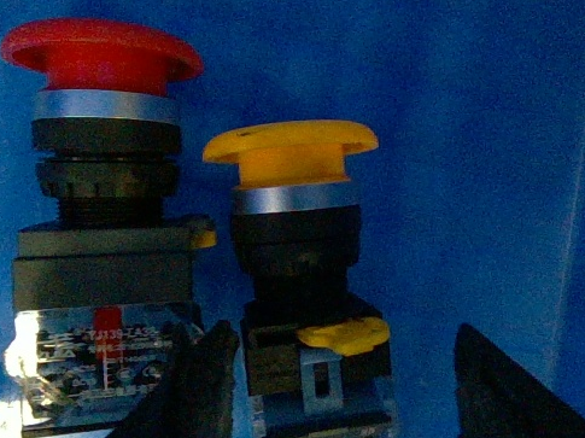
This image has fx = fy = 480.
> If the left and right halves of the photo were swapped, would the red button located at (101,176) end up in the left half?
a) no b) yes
a)
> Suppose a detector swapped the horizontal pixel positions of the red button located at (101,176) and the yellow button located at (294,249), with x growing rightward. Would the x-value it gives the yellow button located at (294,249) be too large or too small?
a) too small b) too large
a)
